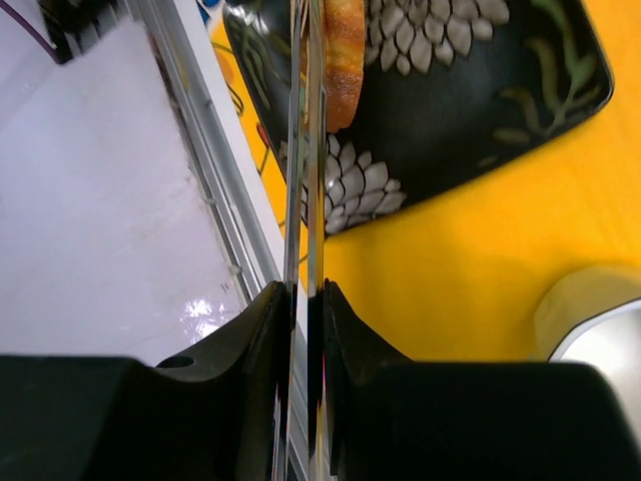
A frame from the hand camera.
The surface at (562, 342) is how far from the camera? 137 millimetres.
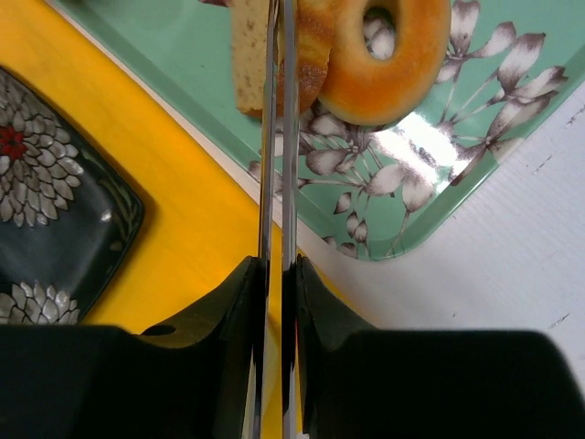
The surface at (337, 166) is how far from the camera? 248 millimetres.
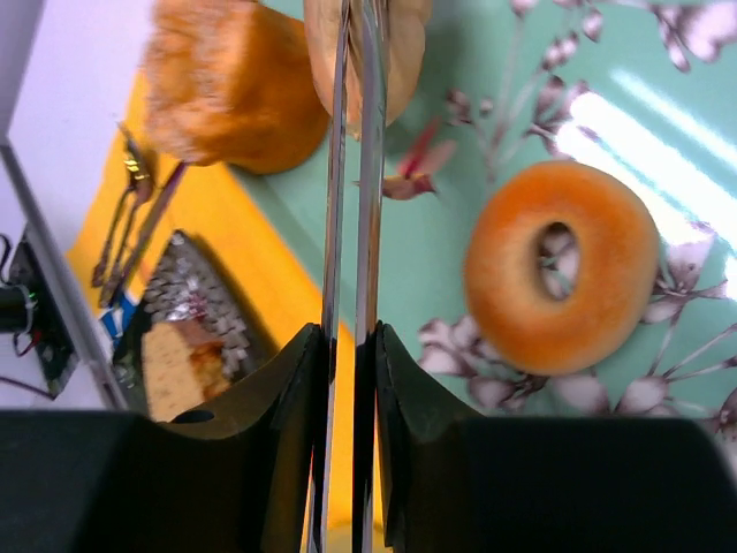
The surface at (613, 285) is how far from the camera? 185 millimetres.
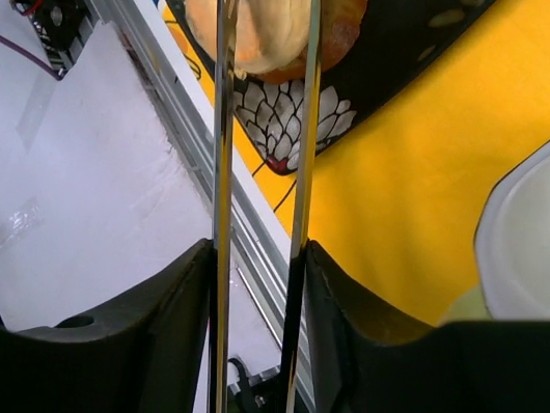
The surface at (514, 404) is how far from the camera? 30 millimetres.
